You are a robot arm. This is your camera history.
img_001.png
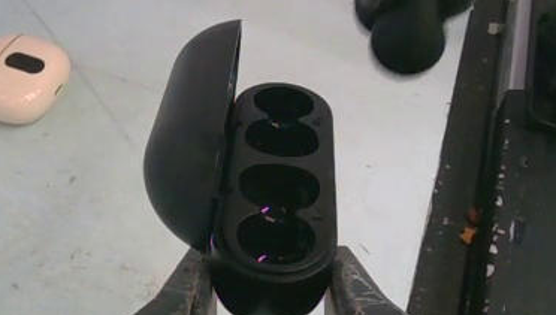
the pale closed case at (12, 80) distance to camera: 314 mm
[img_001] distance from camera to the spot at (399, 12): 101 mm
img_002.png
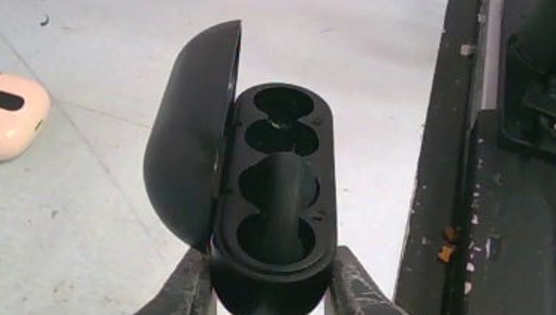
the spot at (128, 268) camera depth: 294 mm
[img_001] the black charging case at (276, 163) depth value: 131 mm
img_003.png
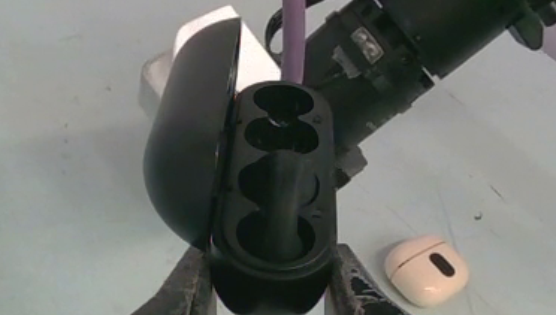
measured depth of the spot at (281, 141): 144 mm
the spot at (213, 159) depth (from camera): 117 mm
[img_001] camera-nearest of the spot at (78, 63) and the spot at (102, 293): The spot at (102, 293)
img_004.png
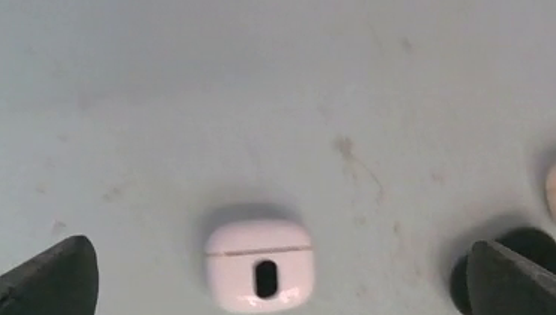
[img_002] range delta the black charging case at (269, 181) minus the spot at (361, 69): -301 mm
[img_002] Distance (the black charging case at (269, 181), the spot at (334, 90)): 288 mm
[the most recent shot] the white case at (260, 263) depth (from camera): 307 mm
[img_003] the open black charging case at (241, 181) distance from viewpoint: 129 mm
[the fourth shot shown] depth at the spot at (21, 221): 312 mm
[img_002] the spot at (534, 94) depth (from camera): 408 mm
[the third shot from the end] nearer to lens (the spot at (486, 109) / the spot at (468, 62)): The spot at (486, 109)
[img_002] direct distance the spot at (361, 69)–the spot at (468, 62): 94 mm
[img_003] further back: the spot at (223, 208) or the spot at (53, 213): The spot at (53, 213)
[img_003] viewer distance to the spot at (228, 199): 124 mm
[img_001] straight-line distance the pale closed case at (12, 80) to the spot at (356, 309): 263 mm
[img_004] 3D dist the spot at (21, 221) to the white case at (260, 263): 118 mm
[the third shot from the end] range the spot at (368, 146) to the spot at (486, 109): 90 mm
